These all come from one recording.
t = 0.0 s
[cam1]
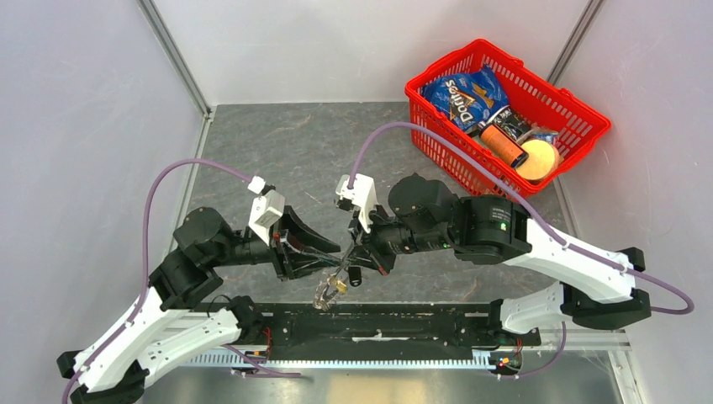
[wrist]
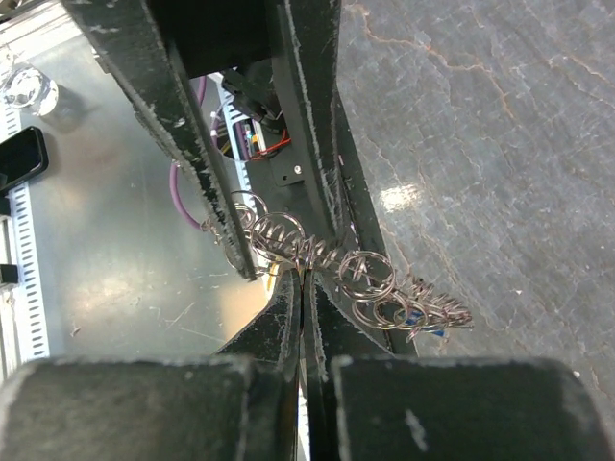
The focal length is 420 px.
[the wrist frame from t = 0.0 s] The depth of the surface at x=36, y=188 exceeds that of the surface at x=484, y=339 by 18.3 cm.
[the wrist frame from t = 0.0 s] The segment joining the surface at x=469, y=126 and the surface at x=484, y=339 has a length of 24.5 cm.
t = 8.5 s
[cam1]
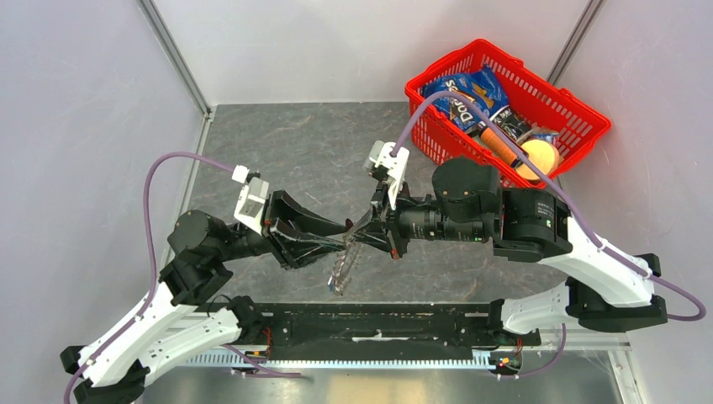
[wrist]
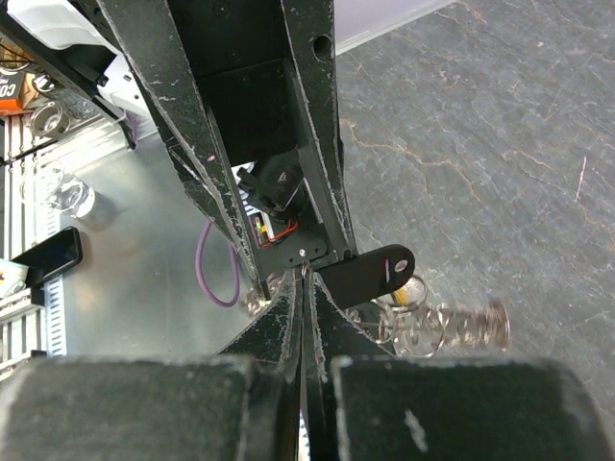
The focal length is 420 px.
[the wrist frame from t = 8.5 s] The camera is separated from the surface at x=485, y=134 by 60.4 cm.
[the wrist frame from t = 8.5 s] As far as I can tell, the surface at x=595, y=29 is 61.5 cm from the camera.
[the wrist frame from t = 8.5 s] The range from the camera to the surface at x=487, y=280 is 53.4 cm.
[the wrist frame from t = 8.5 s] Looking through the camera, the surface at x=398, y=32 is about 71.2 cm away.
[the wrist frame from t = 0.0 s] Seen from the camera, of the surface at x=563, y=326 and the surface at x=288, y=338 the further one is the surface at x=563, y=326.
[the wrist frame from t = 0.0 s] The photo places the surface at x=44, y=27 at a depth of 67.7 cm.
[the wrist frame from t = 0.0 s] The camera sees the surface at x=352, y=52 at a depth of 53.7 cm.
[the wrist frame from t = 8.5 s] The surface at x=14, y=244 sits 77.6 cm from the camera.
